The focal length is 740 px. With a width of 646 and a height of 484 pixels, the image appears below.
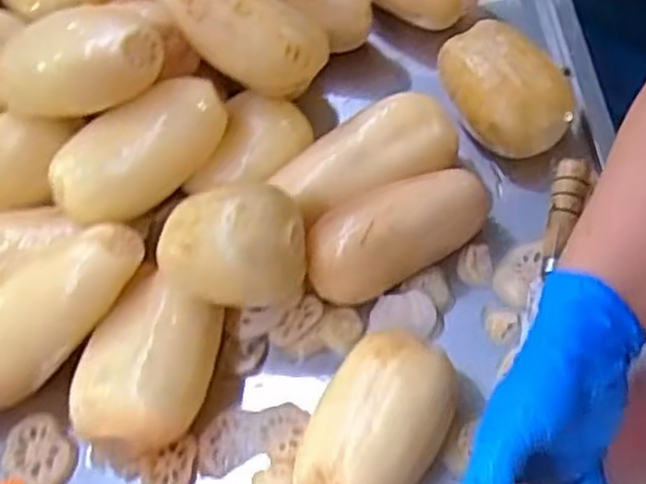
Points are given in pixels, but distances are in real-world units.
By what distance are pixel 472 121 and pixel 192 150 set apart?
0.214 metres

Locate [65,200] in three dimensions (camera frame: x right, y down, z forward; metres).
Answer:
(-0.181, -0.032, 0.572)

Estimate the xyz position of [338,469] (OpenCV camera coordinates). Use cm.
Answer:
(1.2, 13.5, 45.7)

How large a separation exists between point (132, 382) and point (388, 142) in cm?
24.0

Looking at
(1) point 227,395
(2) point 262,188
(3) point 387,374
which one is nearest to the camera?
(3) point 387,374

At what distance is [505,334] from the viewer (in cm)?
53.8

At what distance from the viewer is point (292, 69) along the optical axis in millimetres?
553

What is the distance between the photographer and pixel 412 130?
55.6cm

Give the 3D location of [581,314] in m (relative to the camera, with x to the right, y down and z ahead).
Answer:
(0.137, 0.039, 0.379)

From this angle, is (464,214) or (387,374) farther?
(464,214)

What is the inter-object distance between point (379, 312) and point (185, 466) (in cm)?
16.8

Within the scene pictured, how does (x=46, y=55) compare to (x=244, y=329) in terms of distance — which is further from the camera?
(x=244, y=329)

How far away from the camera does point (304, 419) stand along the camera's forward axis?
539 millimetres

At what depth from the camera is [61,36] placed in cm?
50.4

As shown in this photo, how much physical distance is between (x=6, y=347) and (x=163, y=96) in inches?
7.71

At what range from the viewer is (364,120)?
56.1cm

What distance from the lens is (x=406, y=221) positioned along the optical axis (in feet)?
1.713

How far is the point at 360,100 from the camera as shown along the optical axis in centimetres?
71.8

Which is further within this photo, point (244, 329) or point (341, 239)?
point (244, 329)

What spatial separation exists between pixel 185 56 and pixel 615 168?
1.150 feet

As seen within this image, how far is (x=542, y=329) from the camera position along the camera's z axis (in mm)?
392

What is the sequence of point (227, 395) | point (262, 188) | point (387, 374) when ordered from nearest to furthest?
1. point (387, 374)
2. point (262, 188)
3. point (227, 395)

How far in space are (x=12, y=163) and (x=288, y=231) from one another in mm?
258
